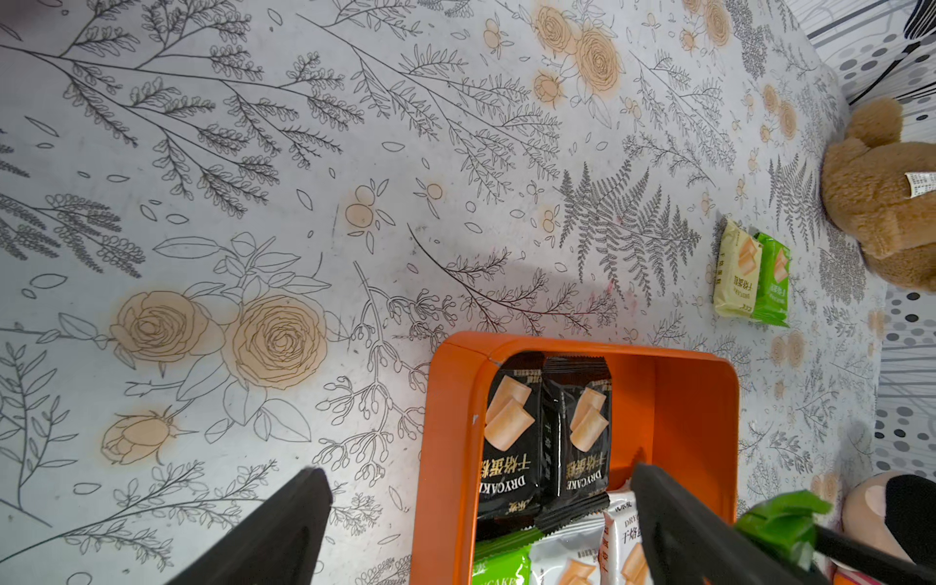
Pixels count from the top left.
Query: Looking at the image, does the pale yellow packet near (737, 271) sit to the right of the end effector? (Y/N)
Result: Y
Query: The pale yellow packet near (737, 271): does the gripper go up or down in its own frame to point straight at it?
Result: down
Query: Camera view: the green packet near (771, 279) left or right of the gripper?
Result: right
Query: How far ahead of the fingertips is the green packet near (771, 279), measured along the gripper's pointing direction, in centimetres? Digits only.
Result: 22.2
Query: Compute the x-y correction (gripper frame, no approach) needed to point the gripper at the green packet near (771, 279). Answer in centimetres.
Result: right 28.7, then down 4.2
